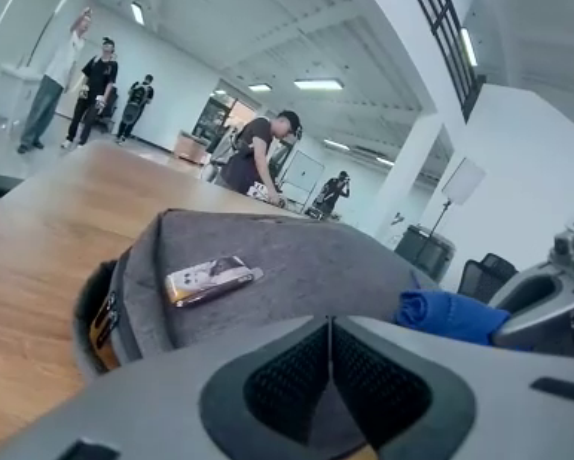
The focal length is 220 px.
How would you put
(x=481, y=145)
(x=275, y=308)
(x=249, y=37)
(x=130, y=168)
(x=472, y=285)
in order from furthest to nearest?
(x=249, y=37), (x=481, y=145), (x=472, y=285), (x=130, y=168), (x=275, y=308)

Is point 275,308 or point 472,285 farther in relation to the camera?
point 472,285

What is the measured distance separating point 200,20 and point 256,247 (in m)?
4.714

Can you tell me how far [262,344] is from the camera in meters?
0.087

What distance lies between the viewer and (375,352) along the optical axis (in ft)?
0.247

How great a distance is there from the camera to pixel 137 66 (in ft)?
12.165

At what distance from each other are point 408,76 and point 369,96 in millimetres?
1290

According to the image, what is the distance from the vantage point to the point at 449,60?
188.1 centimetres

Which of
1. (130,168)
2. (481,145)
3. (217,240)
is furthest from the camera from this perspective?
(481,145)

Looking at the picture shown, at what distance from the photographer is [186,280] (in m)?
0.187

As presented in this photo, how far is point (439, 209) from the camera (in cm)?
257.1

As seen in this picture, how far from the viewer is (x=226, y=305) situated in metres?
0.178

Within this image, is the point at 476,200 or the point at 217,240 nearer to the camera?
the point at 217,240

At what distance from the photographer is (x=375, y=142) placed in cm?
417.3

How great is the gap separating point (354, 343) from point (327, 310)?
3.35 inches

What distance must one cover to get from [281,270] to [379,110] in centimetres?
380.9

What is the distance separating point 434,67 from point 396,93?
809 millimetres

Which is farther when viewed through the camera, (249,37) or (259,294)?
(249,37)

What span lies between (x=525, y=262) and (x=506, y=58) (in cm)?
311.7

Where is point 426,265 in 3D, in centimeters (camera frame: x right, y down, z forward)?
(142.7, 40.5, 205.2)

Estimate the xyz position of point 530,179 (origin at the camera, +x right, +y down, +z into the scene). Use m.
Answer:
(2.964, -0.557, 1.739)

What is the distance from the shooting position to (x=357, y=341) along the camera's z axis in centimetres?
8.6

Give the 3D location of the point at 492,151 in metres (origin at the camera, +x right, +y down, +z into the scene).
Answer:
(2.778, -1.038, 2.146)
